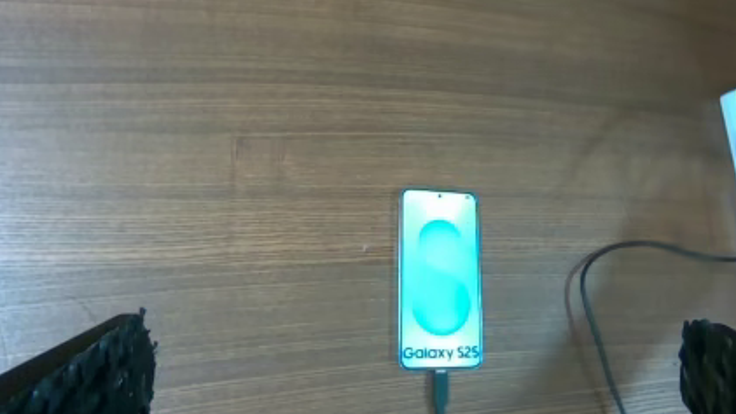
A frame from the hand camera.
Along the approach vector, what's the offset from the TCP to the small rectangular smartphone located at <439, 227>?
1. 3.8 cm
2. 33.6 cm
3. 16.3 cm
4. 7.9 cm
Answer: 2
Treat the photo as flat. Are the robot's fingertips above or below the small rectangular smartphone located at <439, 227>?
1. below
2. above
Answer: 1
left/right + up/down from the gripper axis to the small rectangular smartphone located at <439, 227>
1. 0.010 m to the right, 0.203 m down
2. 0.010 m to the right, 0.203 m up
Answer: 1
